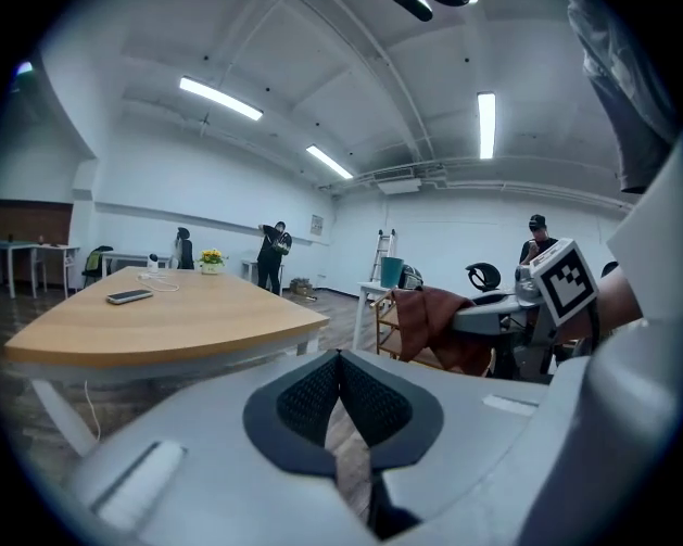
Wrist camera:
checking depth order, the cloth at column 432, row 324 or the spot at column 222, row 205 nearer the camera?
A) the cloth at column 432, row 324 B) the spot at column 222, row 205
A) the cloth at column 432, row 324
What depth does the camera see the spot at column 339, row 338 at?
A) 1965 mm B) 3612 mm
A) 1965 mm
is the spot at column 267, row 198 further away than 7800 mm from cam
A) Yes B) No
B) No
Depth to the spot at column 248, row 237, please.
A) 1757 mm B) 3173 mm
B) 3173 mm
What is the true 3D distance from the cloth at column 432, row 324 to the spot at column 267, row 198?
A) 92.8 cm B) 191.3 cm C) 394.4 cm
C) 394.4 cm
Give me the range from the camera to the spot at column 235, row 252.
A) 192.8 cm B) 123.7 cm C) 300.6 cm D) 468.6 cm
C) 300.6 cm
